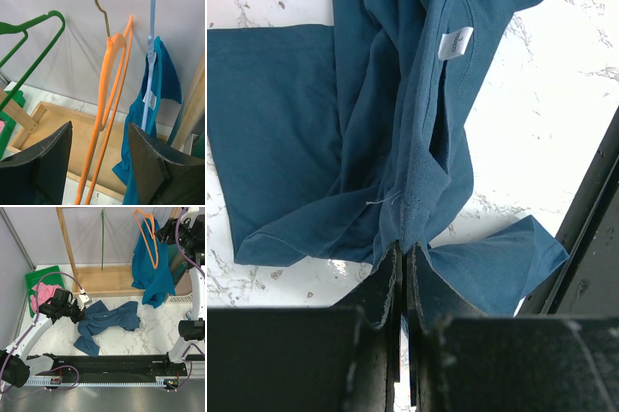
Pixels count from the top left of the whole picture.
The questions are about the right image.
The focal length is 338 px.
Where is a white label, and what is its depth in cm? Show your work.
Position in the image: (456, 41)
Edge pixels: (438, 50), (469, 39)
Size in the image = sqrt((469 - 438)**2 + (50 - 39)**2) = 33 px
Actual size ~ 1.6 cm
Depth = focal length * actual size / size in the image = 338 * 1.6 / 33 = 16.4 cm
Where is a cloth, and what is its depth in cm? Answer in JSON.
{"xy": [301, 129], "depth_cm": 28.5}
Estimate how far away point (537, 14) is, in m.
0.313
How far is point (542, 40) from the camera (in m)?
0.315
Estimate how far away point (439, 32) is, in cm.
16.2
